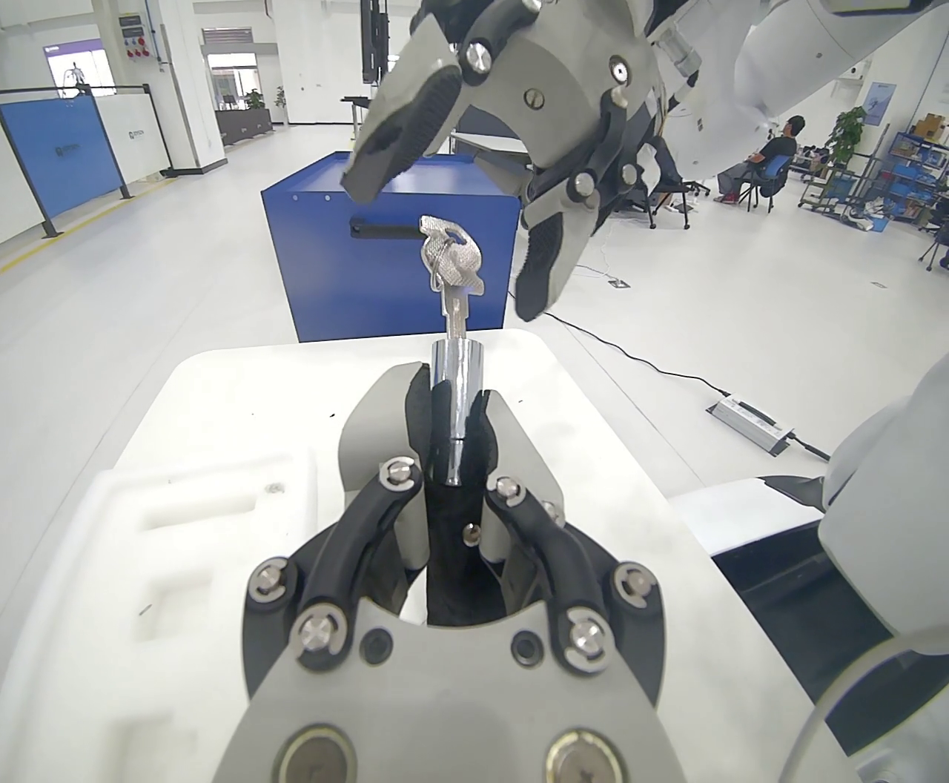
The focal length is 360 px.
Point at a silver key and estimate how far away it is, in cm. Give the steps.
Position in the image: (449, 251)
Opposite edges: (431, 280), (480, 264)
Apparent size = sqrt((480 - 431)**2 + (280 - 264)**2) = 52 px
True size ~ 2.0 cm
Depth = focal length * true size / apparent size = 360 * 2.0 / 52 = 13.8 cm
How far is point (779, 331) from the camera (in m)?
2.100
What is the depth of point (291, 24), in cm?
506.6
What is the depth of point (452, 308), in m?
0.131
